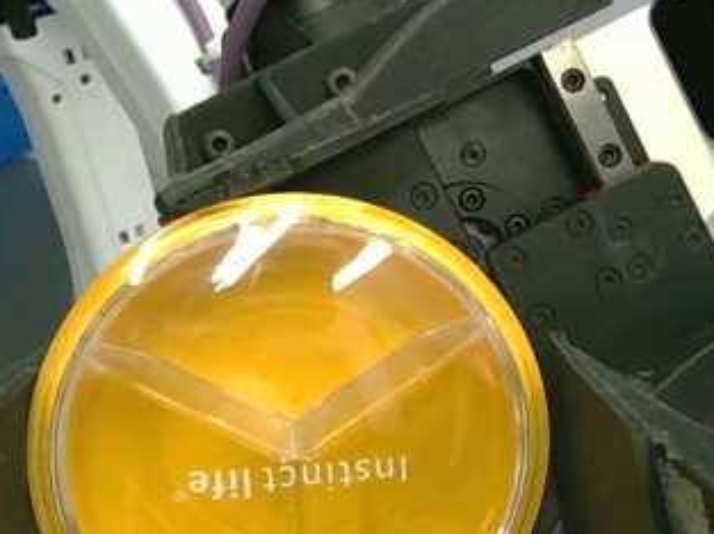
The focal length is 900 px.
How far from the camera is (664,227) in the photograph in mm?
210

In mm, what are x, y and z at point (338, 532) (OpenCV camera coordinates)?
(-3, 40, 134)

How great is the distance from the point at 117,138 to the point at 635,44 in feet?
1.090

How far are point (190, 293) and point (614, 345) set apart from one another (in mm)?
116

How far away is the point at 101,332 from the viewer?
0.402 ft

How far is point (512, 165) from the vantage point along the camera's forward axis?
0.216m

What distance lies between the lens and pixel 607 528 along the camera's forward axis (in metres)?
0.119

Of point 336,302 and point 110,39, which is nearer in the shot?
point 336,302

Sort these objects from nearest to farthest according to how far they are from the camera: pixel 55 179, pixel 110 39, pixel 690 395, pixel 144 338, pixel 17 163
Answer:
pixel 144 338, pixel 690 395, pixel 110 39, pixel 55 179, pixel 17 163

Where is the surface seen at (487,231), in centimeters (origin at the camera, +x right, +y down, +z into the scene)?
(3.1, -0.8, 21.3)

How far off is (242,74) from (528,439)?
0.599 feet

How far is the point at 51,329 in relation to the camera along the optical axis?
735 millimetres

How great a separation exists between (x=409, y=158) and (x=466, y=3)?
1.50 inches

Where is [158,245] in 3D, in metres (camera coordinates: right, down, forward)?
(-0.027, -0.003, 0.122)

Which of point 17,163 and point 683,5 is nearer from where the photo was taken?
point 683,5

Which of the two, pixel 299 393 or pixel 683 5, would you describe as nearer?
pixel 299 393

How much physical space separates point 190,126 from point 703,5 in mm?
125

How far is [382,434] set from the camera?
0.135 metres

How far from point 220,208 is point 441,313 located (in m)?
0.035

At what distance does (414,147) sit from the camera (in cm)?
20.4

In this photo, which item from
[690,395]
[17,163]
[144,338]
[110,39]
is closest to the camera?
[144,338]

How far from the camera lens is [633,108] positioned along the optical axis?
0.222 meters

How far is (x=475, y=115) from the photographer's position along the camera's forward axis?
21.4 cm
